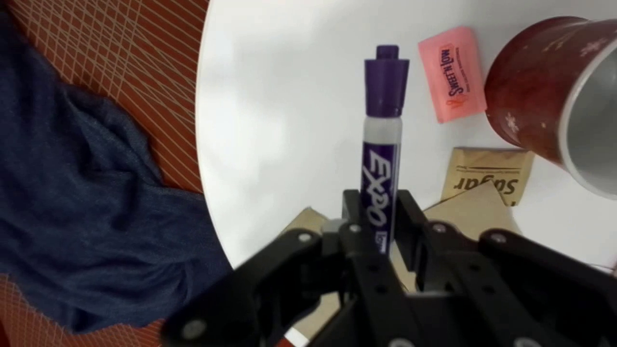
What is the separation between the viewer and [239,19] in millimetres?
228

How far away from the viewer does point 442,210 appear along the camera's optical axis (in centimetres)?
29.3

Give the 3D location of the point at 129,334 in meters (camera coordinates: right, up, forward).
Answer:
(-0.345, -0.303, 0.672)

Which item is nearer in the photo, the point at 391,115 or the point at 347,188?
the point at 391,115

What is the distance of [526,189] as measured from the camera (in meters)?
0.286

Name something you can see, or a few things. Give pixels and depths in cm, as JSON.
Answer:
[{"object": "slim blue-purple plastic marker", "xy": [382, 149], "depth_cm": 14.3}, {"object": "upright dark red cylindrical mug", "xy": [544, 97], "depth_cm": 18.8}, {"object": "white round table", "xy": [274, 159], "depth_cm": 27.4}]

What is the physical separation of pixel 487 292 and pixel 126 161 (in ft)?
1.766

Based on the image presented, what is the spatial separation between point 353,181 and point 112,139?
1.270 feet

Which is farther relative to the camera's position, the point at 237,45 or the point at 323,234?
the point at 237,45

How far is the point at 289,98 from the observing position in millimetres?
254

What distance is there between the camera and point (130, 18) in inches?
18.48

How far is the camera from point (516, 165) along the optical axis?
27.5cm

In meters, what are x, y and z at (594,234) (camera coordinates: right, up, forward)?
(0.239, -0.051, 0.299)

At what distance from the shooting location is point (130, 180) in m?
0.524

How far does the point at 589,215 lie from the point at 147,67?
0.532m

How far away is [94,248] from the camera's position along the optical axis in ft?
1.811

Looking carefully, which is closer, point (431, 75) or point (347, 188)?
point (431, 75)

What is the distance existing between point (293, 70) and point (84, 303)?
579mm
